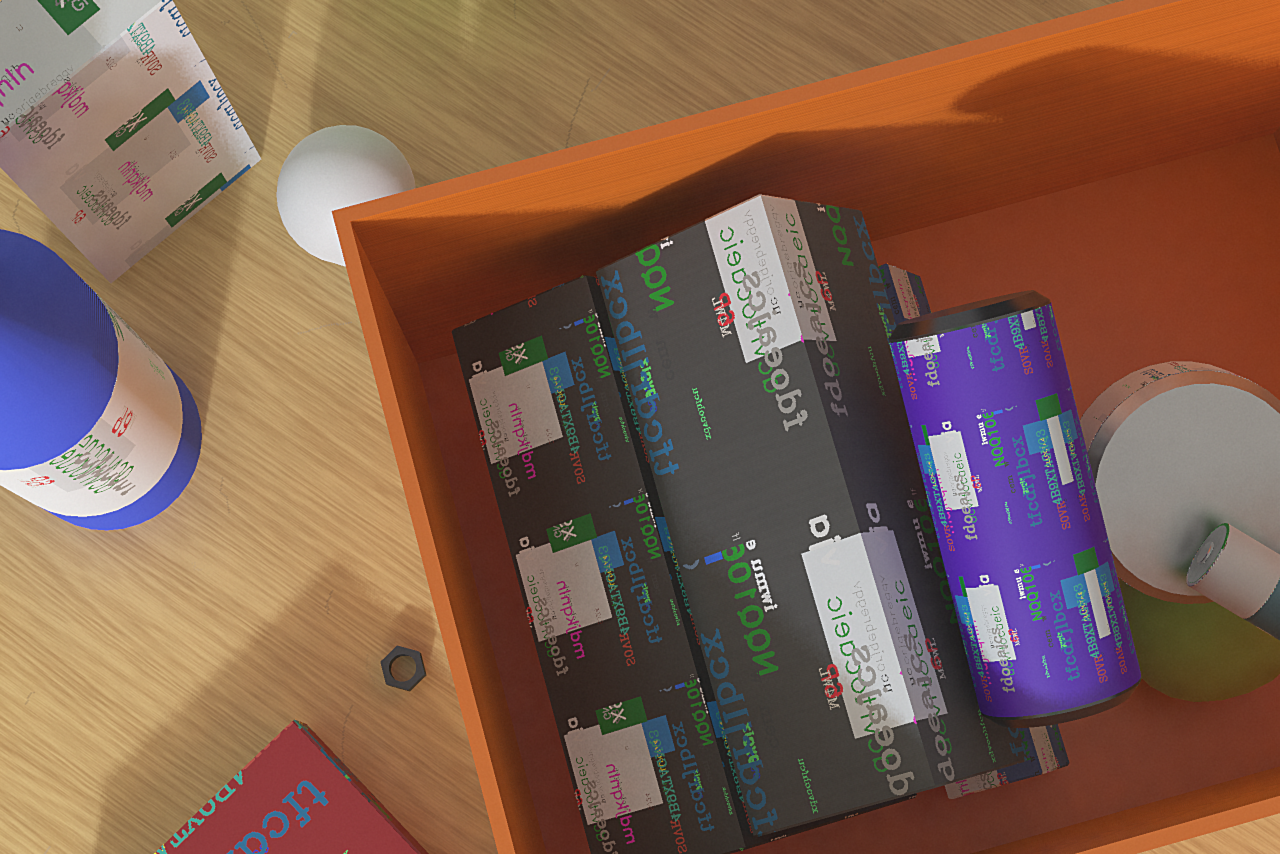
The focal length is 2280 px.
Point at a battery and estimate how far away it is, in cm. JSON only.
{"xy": [1239, 577], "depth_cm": 79.1}
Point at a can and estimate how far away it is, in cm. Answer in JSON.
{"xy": [1182, 469], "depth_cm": 81.1}
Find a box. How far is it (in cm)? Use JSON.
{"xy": [799, 510], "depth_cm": 73.9}
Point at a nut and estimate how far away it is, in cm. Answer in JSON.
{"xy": [392, 658], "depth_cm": 91.2}
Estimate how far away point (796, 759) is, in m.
0.74
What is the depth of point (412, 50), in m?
0.97
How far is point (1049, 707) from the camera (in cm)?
71.8
